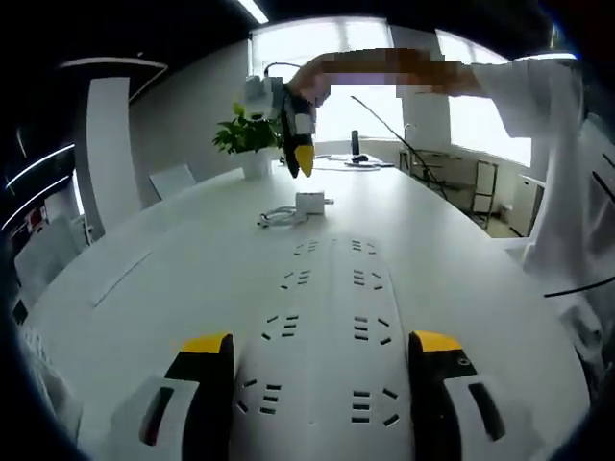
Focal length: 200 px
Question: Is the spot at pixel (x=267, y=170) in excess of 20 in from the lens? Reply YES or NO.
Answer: YES

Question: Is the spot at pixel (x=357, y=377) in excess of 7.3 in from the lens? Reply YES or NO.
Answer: NO

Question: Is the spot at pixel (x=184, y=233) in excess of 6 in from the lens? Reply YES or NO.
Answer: YES

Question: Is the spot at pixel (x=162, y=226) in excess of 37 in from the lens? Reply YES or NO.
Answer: NO

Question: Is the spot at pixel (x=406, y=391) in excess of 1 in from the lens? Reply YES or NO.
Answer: YES

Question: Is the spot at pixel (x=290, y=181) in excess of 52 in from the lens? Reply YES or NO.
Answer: NO

